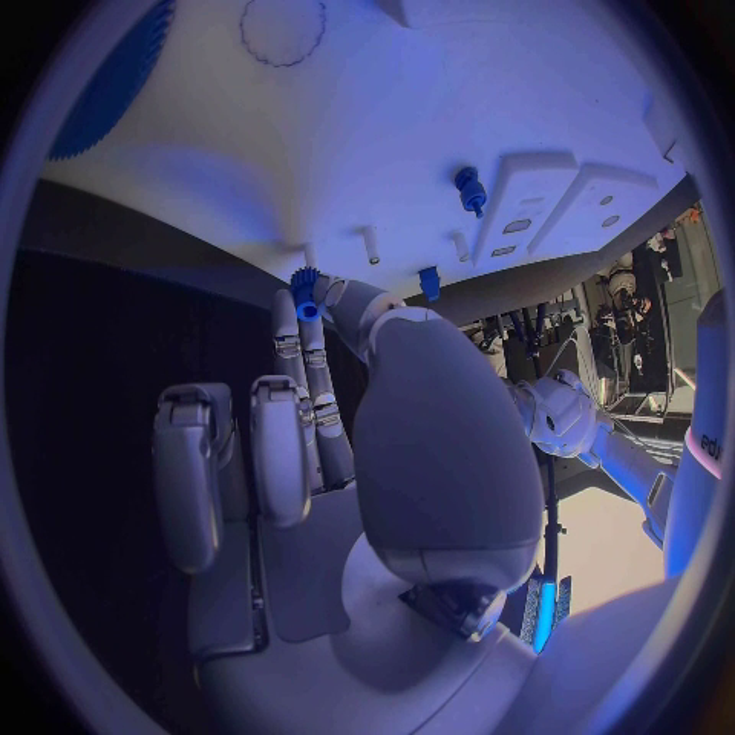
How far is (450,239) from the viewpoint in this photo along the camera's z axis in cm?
14.7

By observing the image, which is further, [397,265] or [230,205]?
[397,265]

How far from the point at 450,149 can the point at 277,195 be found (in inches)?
3.34

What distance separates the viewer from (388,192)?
96 millimetres

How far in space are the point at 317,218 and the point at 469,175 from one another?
86 mm

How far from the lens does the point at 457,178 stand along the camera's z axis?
0.088 meters

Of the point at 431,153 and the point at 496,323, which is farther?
the point at 496,323

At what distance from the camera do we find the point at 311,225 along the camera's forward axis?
0.357ft

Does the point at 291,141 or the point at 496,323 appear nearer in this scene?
the point at 291,141

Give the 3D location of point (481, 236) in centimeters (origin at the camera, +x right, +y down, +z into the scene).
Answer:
(9.7, -8.5, 13.9)

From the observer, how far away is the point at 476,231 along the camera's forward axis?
0.138m

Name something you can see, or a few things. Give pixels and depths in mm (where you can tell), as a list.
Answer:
- large blue toothed disc (109, 78)
- board (383, 138): 66 mm

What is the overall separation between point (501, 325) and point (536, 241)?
115.2 cm

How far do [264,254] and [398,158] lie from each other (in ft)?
0.311

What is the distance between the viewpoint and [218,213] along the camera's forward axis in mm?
78

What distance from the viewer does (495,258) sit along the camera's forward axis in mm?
166

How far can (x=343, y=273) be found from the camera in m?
0.170

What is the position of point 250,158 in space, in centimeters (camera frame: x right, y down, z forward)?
(-4.5, -6.8, 6.0)
